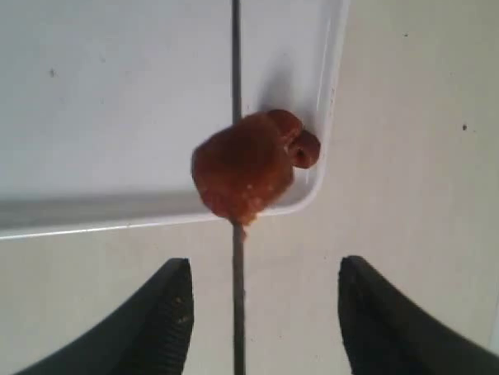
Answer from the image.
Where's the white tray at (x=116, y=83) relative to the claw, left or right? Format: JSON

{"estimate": "left"}

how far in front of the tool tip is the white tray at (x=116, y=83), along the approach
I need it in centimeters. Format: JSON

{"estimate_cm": 14.0}

